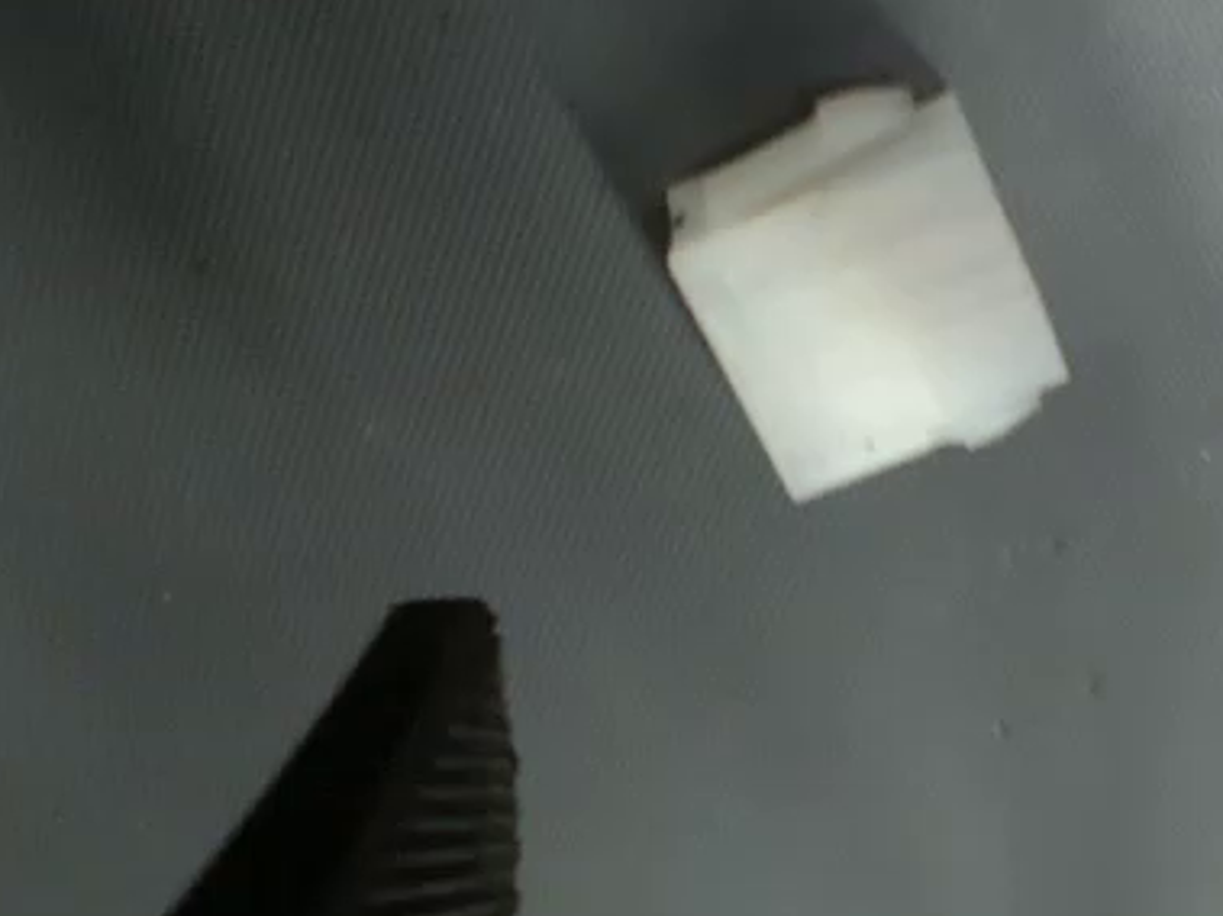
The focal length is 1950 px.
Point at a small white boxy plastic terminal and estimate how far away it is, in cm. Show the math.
Pixel: (850, 269)
Edge pixels: (791, 130), (925, 448)
Apparent size = √((925 − 791)² + (448 − 130)²) = 345 px
Real size ≈ 2.9 cm
Depth = focal length × real size ÷ apparent size = 1950 × 2.9 ÷ 345 = 16.4 cm
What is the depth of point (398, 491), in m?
0.162
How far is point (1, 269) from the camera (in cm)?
15.0
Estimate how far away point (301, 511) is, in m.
0.162
